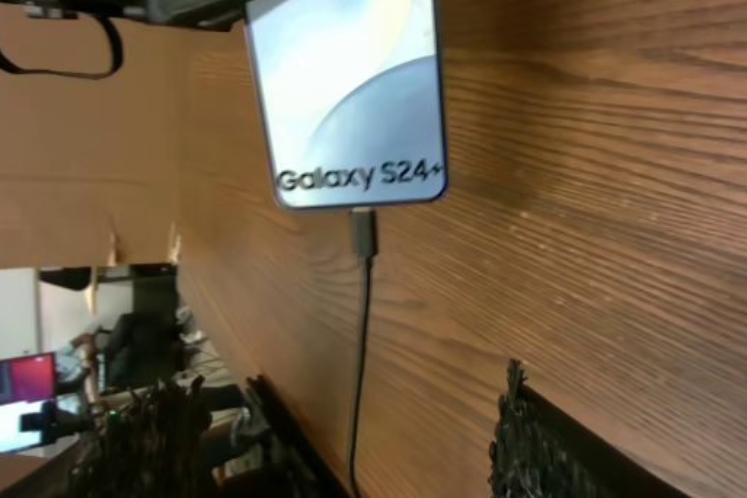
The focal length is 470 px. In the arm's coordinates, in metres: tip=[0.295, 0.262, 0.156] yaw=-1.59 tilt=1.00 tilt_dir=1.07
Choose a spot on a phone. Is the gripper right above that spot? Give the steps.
Phone: pixel (342, 31)
Going straight down, the gripper lands at: (686, 313)
Gap right in the picture ≈ -0.072 m
Gap up in the picture ≈ 0.108 m
Picture right, in the arm's axes = (cos(yaw), sin(yaw)) = (cos(-1.59), sin(-1.59)) = (-0.019, -1.000)
Picture up, in the arm's axes = (-sin(yaw), cos(yaw)) = (1.000, -0.019)
Move = gap right × picture right + gap up × picture up = -0.072 × (-0.019, -1.000) + 0.108 × (1.000, -0.019) = (0.109, 0.070) m
Goal = tip + move = (0.295, 0.262) + (0.109, 0.070) = (0.404, 0.332) m
Length of the move = √(0.109² + 0.070²) = 0.130 m
Lined up (within 0.02 m)? 0.130 ≥ 0.02, so no
